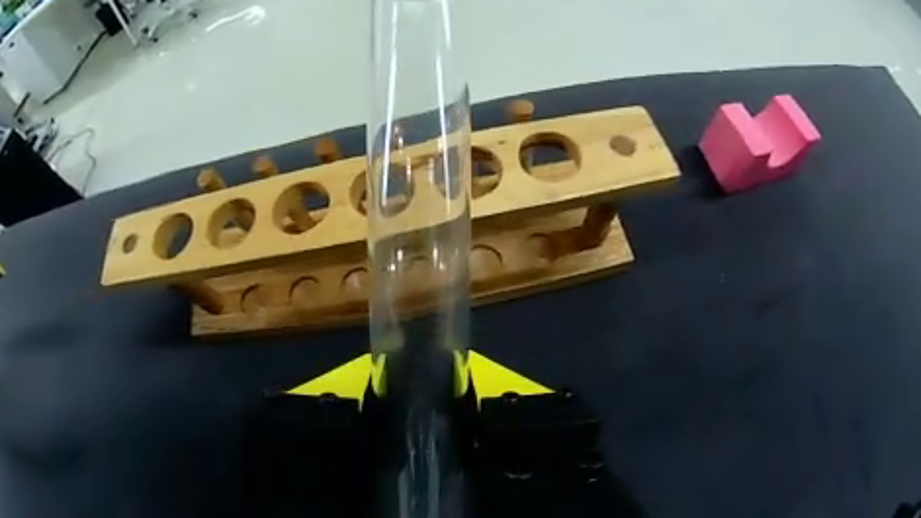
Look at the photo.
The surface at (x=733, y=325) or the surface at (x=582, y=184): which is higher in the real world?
the surface at (x=582, y=184)
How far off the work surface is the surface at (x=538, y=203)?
about 8.1 cm
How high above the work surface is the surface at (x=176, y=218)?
about 7.9 cm
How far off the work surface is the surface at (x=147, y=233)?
about 8.1 cm
